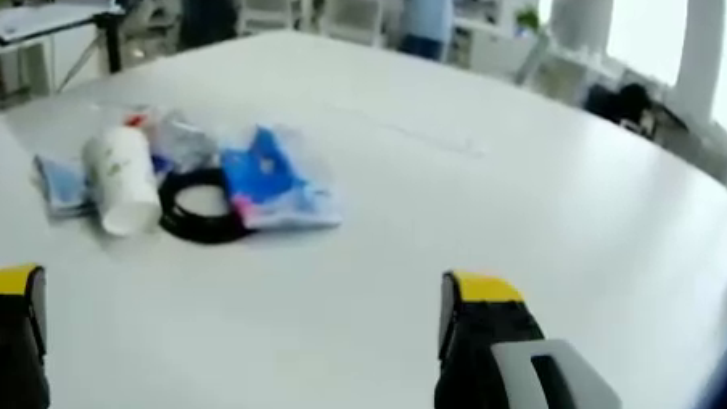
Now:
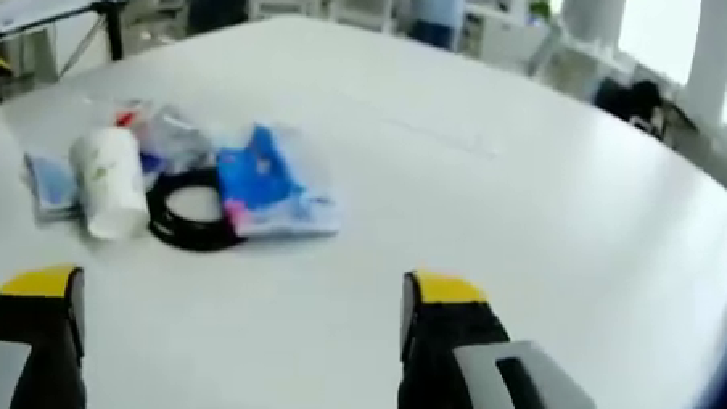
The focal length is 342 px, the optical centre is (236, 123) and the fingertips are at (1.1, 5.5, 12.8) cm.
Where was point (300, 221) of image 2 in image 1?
[305, 212]
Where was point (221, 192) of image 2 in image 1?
[227, 190]
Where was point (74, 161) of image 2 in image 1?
[87, 160]
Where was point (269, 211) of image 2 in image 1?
[275, 204]
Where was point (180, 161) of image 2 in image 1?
[186, 162]
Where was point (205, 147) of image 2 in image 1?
[209, 149]
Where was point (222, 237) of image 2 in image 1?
[231, 230]
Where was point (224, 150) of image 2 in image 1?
[228, 151]
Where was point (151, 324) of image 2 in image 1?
[166, 312]
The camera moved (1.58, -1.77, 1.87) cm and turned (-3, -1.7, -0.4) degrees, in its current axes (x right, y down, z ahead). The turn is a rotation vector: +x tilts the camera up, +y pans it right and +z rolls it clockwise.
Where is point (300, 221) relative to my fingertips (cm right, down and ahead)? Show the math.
Match in image 1: (305, 212)
Lens distortion: small
Without the rotation = (305, 212) rotated by (3, 1.7, 0.4) degrees = (314, 194)
Disparity in y = 194 − 221 = -27 px
Pixels from centre = 194 − 123 = 71 px
Depth = (focal length × move down − pixels from centre × move ahead) / disparity = (342 × (-1.77) − 71 × 1.87) / (-27) = (-605.34 − 132.77) / (-27) = -738.11 / (-27) = 27.3 cm
Right of the camera ≈ 5.4 cm
Down from the camera ≈ 8.1 cm
From the fingertips = (right, down, depth) − fingertips = (5.4, 8.1, 27.3) − (1.1, 5.5, 12.8) = (4.3, 2.6, 14.5) cm
Between the fingers? no
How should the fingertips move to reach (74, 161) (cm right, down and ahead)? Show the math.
Match in image 1: (87, 160)
Lens distortion: too large to triangulate
Depth by eye ≈ 28.9 cm
Right of the camera ≈ -14.9 cm
Down from the camera ≈ 3.5 cm
From the fingertips = (right, down, depth) − fingertips = (-14.9, 3.5, 28.9) − (1.1, 5.5, 12.8) = (-16.0, -2.0, 16.1) cm
Between the fingers? no
